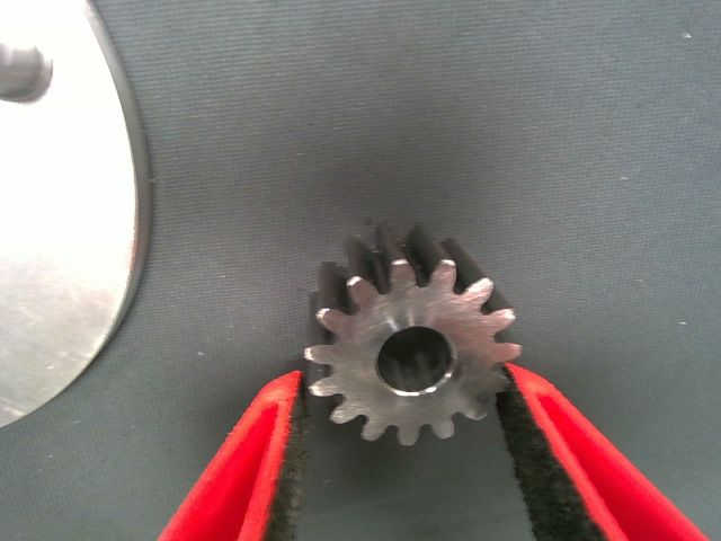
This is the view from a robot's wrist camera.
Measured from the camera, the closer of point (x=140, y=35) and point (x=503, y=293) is point (x=140, y=35).
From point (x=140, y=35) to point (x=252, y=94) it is 2.2 cm.
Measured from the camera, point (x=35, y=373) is 9.7 cm away.
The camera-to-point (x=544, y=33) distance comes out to 8.4 cm.
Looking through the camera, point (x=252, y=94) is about 8.4 cm away.
